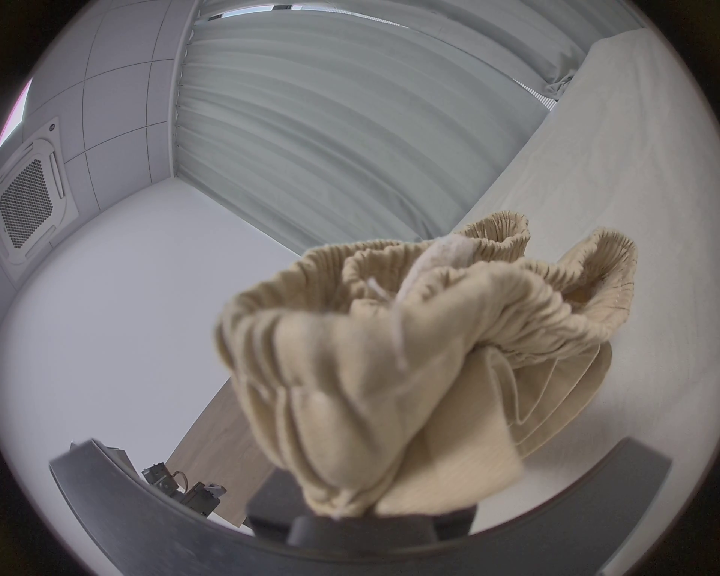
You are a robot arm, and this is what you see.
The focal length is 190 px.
Q: how far away is the point at 464,183 from the point at 239,265
[a] 2.48 m [b] 1.42 m [c] 4.35 m
A: b
Q: what is distance of the point at 259,212 to the camera
[a] 1.91 m [b] 1.31 m
A: b
Q: Farther one, the point at 464,183 or the point at 238,197?
[a] the point at 238,197 [b] the point at 464,183
A: a
Q: the depth at the point at 223,228?
[a] 2.80 m [b] 1.31 m
A: b
Q: When you look at this picture and think about how far things are from the camera, which would you say is nearer, the point at 212,212 or the point at 358,219?
[a] the point at 212,212 [b] the point at 358,219
A: b
Q: Give me the range from the camera to the point at 239,265.
[a] 0.56 m [b] 5.34 m [c] 2.52 m [d] 1.19 m
A: d
